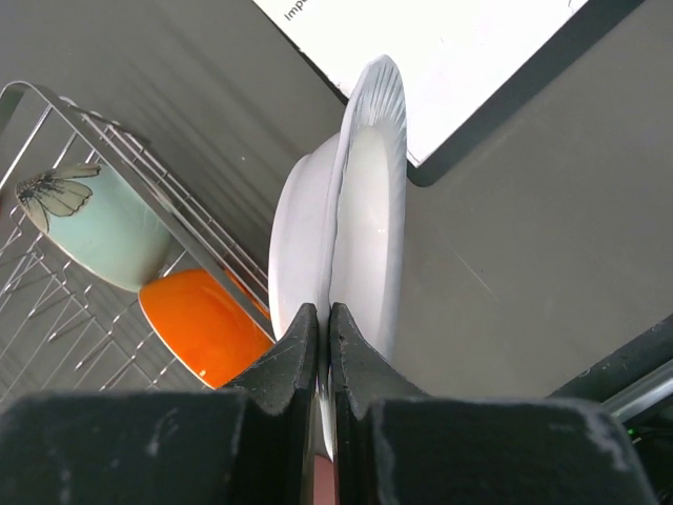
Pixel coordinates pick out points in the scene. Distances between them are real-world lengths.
What's the distance between point column 396, row 199 and point column 260, row 113? -> Roughly 19.0 cm
How far away does point column 23, row 153 sit from the point where this was shot? -> Roughly 43.3 cm
How far does point column 256, row 49 lie from the point of view of this shot? -> Roughly 35.0 cm
